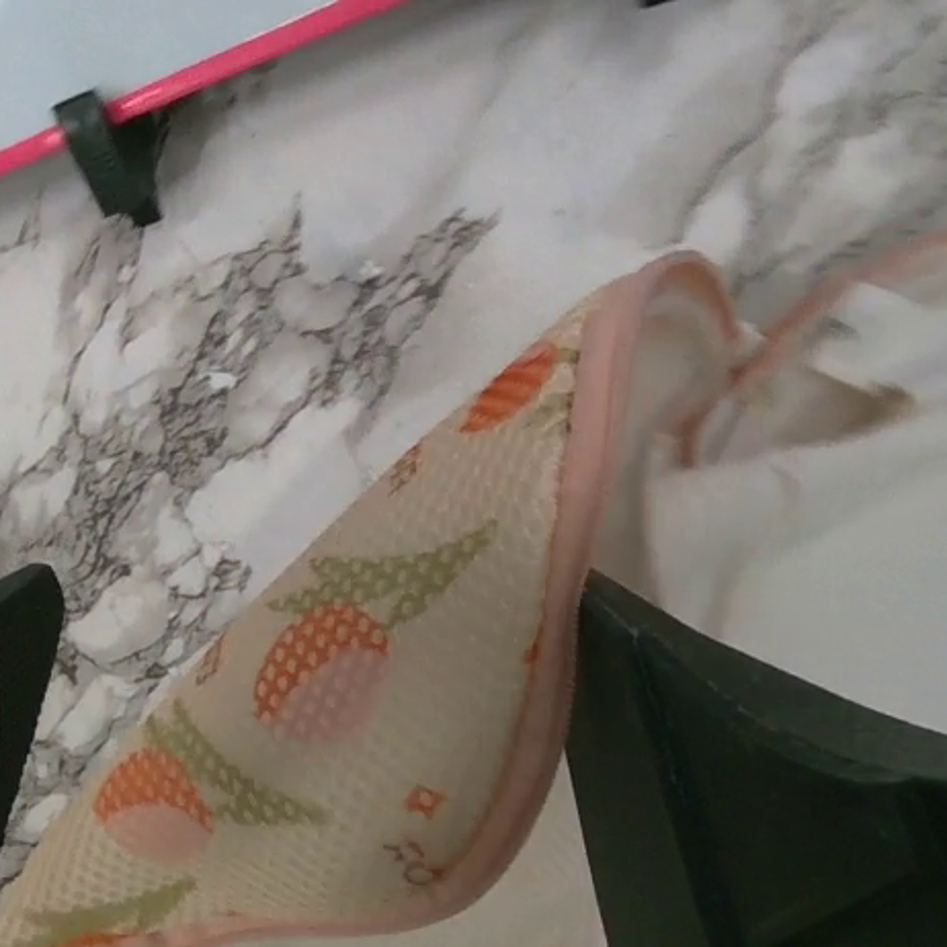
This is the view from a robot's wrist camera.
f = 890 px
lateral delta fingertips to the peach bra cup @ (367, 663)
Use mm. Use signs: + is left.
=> -11
